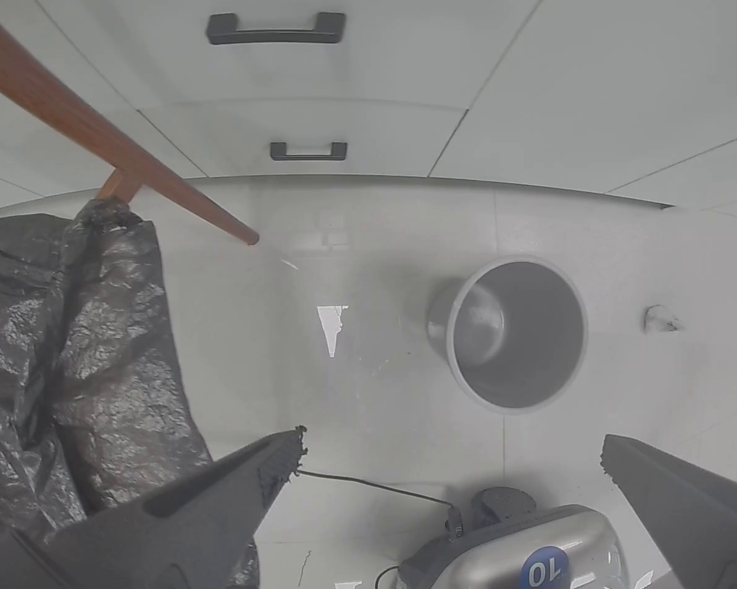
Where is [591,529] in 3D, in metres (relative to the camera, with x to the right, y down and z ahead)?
(0.380, 0.450, 0.416)

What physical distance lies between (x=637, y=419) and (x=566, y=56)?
934mm

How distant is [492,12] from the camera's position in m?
0.17

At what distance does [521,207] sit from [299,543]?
0.91 m

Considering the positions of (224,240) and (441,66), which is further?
(224,240)

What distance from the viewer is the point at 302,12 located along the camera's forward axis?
7.56 inches

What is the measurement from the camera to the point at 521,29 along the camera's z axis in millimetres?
184

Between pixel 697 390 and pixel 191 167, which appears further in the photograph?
pixel 697 390

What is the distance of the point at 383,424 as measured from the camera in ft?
2.08

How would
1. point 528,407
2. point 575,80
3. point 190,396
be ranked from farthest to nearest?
point 190,396
point 528,407
point 575,80

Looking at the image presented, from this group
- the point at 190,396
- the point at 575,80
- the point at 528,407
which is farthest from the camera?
the point at 190,396

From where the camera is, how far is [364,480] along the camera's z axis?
24.77 inches

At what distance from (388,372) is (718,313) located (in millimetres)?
1149

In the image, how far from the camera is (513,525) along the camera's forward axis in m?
0.45

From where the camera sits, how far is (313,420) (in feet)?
2.07

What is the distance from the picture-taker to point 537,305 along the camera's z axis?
0.51 meters

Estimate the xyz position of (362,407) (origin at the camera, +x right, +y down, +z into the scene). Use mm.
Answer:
(-17, 225, 634)

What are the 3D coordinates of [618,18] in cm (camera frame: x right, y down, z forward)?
(17.4, -21.4, 14.2)

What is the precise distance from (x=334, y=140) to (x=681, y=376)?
1.13 metres

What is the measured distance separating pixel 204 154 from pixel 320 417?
50.1 cm

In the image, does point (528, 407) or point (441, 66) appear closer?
point (441, 66)

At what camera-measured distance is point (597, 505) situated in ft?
2.14

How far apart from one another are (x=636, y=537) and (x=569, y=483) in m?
0.48
